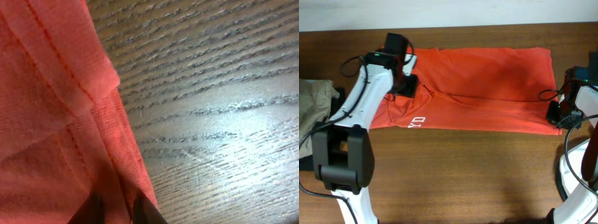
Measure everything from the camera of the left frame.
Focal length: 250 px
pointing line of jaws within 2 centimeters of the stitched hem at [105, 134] no
